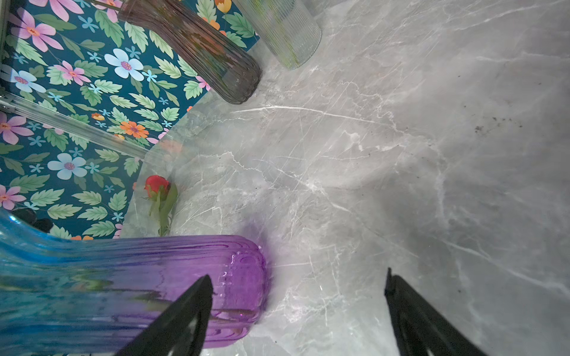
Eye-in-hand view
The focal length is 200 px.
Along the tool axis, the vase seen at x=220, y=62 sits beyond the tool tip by 35 centimetres.
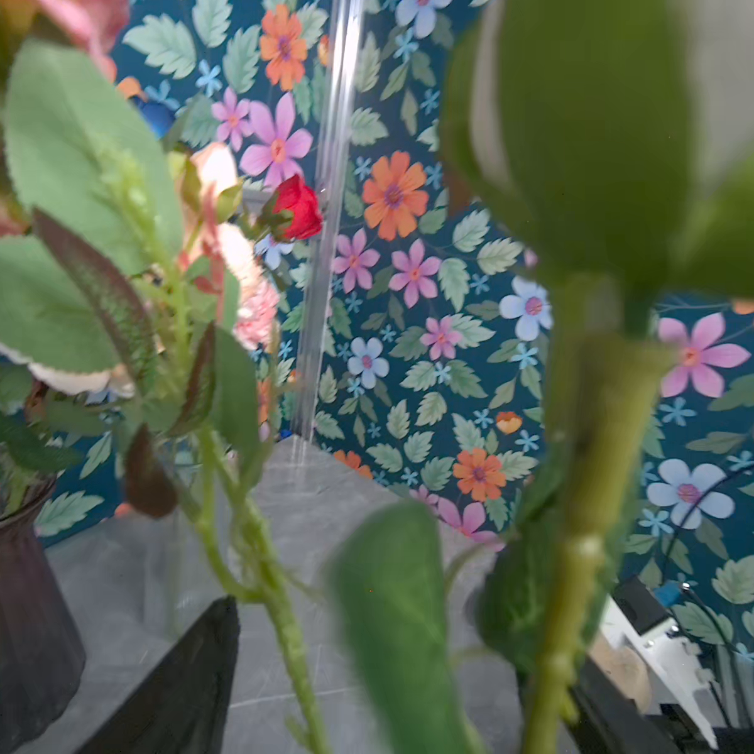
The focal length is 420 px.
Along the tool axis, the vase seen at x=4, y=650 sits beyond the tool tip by 14 centimetres.
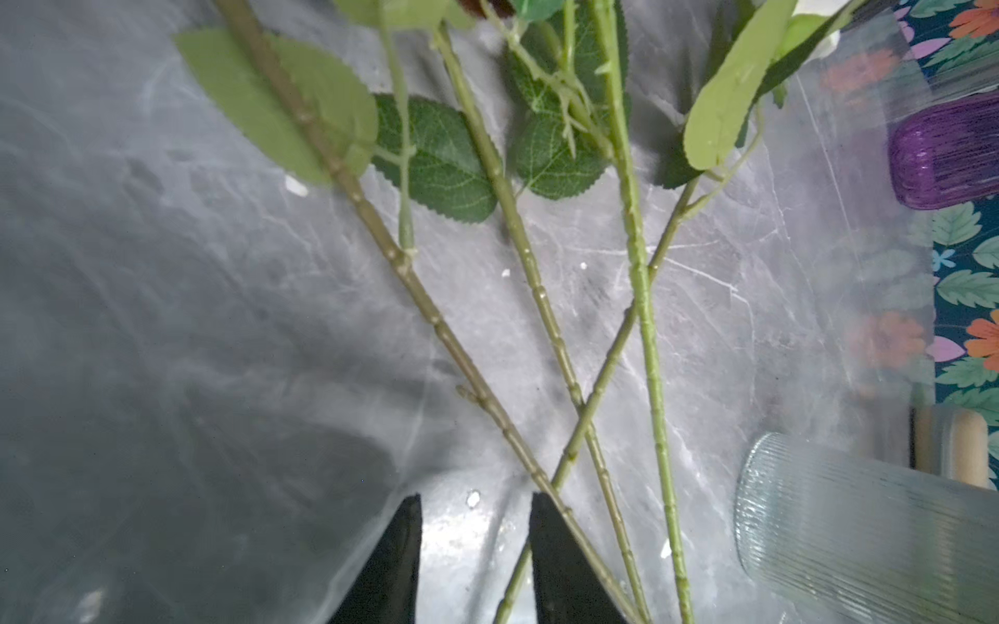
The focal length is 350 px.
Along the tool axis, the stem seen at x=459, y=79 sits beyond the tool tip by 7 centimetres.
